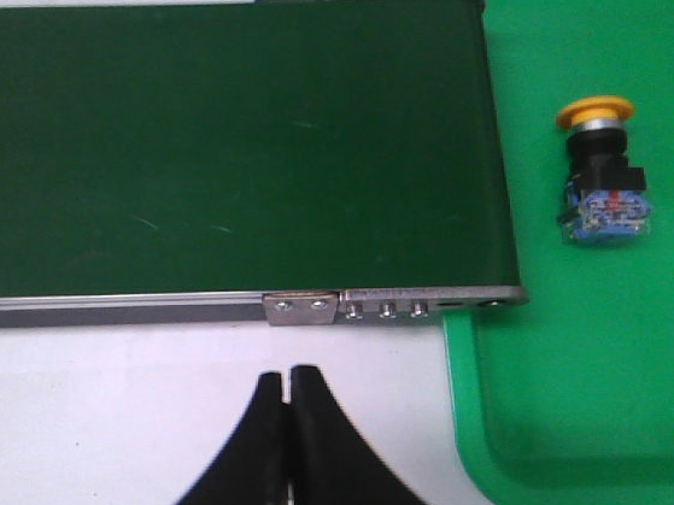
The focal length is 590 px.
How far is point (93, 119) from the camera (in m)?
0.277
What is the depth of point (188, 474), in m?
0.301
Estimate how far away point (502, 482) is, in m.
0.267
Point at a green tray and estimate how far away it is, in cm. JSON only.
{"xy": [560, 436], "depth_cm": 30.2}
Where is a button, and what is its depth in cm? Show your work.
Position in the image: (601, 172)
Edges: (589, 98), (607, 240)
Size in the image = sqrt((607 - 589)**2 + (240 - 98)**2) = 143 px
Real size ~ 7.5 cm
Depth = focal length * real size / size in the image = 590 * 7.5 / 143 = 30.9 cm
